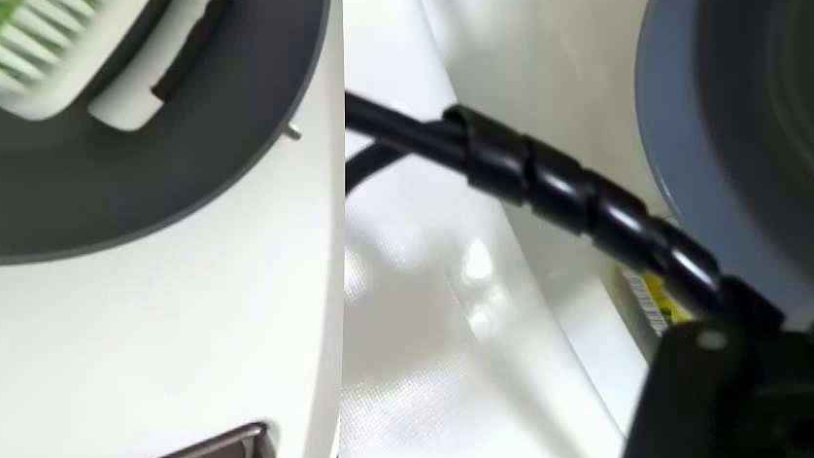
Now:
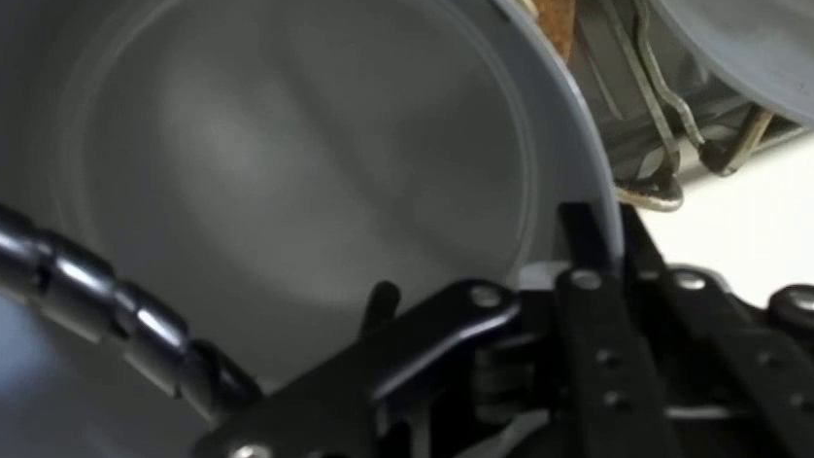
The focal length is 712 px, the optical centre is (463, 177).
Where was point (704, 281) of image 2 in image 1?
on the gripper
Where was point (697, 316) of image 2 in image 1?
on the gripper
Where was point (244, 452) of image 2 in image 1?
on the gripper
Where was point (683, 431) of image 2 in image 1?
on the gripper
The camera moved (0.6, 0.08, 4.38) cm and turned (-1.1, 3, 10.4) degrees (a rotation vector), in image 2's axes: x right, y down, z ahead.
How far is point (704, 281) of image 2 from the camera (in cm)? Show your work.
Same point in image 1: it moves with the camera, so can't triangulate
Depth by eye ≈ 12.8 cm
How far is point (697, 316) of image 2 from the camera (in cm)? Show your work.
Same point in image 1: it moves with the camera, so can't triangulate
Depth by eye ≈ 11.6 cm
